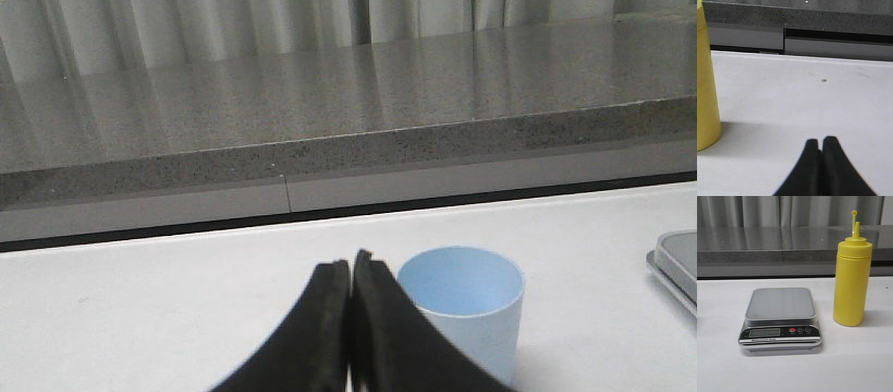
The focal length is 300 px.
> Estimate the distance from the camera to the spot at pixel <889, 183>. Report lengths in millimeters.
323
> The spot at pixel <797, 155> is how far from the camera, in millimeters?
360
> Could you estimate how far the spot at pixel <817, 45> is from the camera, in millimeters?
585
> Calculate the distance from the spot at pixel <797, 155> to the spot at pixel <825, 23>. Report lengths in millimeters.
277
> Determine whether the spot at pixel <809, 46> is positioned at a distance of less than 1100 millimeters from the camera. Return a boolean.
true
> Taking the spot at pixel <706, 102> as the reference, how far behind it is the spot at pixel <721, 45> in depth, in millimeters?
267
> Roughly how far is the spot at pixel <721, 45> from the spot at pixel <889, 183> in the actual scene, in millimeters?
419
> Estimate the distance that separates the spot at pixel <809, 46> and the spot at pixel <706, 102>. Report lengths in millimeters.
299
